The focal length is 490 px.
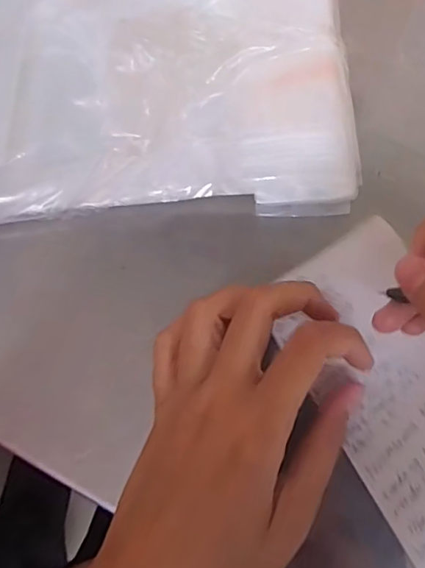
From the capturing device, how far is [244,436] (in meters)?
0.209

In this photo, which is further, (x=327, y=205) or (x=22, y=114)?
(x=22, y=114)

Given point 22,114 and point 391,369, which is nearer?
point 391,369

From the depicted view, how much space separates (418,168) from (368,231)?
51mm

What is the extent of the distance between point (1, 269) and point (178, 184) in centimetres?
50.7

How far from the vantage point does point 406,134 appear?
26.4 centimetres

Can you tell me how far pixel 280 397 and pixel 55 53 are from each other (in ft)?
0.739

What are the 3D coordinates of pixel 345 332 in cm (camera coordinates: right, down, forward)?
(5.9, 2.0, 22.2)

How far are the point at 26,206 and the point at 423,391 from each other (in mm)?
217

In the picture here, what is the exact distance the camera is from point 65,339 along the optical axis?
2.749ft

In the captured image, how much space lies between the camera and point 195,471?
217mm

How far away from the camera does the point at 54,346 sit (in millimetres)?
834

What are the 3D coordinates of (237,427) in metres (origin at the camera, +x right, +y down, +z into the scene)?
(0.012, 0.050, 0.211)

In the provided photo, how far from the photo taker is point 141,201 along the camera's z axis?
0.887ft

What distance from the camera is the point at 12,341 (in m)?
0.790

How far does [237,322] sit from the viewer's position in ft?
0.748

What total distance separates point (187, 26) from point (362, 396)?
21.5 cm

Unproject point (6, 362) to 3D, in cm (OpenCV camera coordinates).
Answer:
(-26.4, 8.6, 80.0)

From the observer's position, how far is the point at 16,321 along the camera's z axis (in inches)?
30.47

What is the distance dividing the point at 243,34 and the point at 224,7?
0.078 ft

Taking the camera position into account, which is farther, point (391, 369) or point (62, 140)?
point (62, 140)
